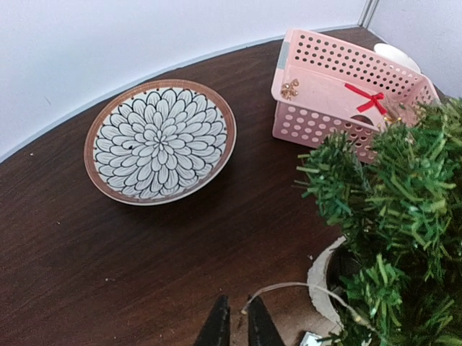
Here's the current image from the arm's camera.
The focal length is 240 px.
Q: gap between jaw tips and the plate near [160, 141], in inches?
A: Close to 10.8 inches.
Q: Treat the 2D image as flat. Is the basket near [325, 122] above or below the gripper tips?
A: The basket near [325, 122] appears above the gripper tips in the 2D image.
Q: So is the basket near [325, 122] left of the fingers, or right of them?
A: Going by the photo, right.
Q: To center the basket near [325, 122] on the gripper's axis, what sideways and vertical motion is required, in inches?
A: It's 4.2 inches to the right and 1.4 inches up in the gripper's frame.
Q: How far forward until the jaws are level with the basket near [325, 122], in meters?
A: It's 0.227 meters.
